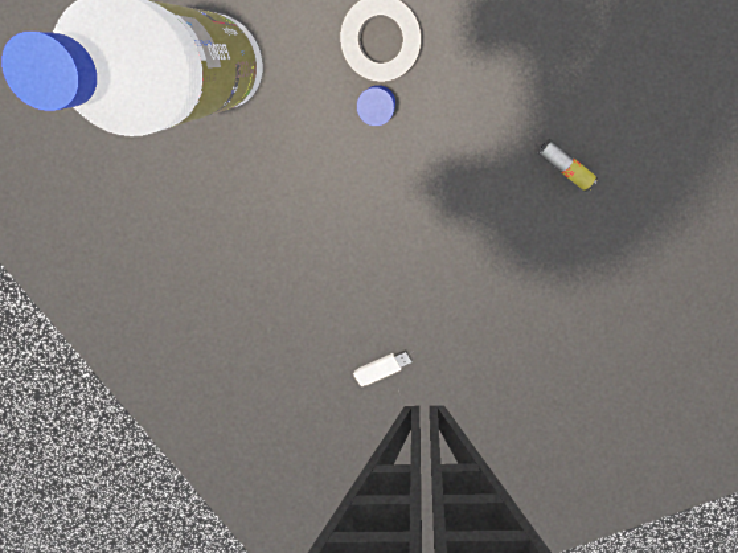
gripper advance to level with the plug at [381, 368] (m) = 0.305
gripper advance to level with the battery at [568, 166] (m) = 0.299
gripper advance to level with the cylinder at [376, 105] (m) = 0.282
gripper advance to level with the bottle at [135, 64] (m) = 0.157
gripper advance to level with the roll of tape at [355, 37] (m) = 0.295
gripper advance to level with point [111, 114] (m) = 0.157
